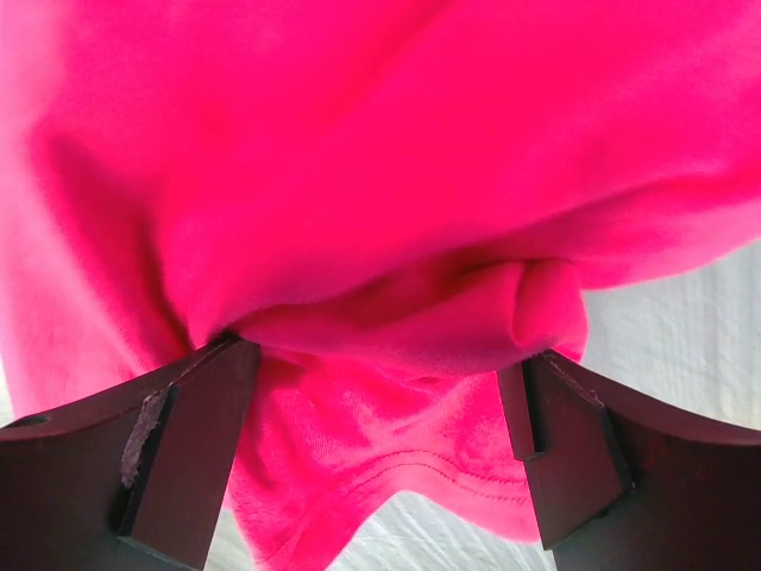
### How far must you still advance to be level with the pink-red cloth seen at (387, 189)?
0.020 metres

### In which direction and by how much should the end effector translate sideways to align with the pink-red cloth seen at (387, 189)?
Right: 0.004 metres

